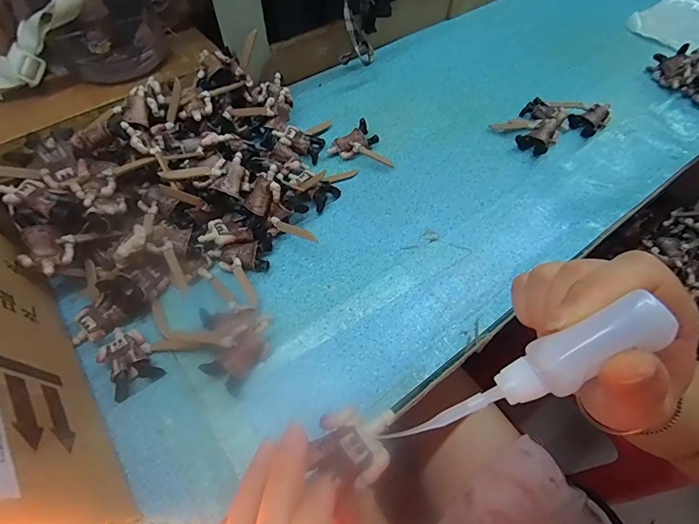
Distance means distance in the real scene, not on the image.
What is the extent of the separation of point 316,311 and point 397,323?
2.99 inches

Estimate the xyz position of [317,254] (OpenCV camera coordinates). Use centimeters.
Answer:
(-3.3, -0.8, 38.2)

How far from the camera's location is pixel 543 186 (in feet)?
1.426

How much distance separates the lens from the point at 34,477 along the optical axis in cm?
19.4

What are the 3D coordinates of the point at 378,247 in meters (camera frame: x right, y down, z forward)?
(0.030, -0.015, 0.389)

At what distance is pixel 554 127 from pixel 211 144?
1.348ft

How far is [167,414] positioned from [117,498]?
0.200ft

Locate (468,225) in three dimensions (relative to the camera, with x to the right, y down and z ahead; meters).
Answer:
(0.130, -0.039, 0.407)

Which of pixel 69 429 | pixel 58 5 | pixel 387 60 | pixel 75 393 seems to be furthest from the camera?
pixel 387 60

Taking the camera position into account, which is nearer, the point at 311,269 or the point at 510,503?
the point at 311,269

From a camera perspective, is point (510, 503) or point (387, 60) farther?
point (387, 60)

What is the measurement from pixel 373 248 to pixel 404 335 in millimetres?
97

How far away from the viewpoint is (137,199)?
0.376m

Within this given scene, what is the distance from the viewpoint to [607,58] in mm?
607

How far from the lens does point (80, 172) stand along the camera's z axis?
33.2cm

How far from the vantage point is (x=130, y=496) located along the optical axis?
26.7cm

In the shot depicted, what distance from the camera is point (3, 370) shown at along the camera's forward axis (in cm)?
21.7

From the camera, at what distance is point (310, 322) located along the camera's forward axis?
1.125ft

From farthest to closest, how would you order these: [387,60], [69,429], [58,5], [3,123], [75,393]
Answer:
[387,60], [3,123], [58,5], [75,393], [69,429]

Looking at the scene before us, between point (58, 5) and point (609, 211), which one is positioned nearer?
point (58, 5)

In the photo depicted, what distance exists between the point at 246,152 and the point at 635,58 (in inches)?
25.37

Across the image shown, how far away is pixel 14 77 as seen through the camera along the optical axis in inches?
15.46

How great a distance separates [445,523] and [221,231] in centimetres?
42.5
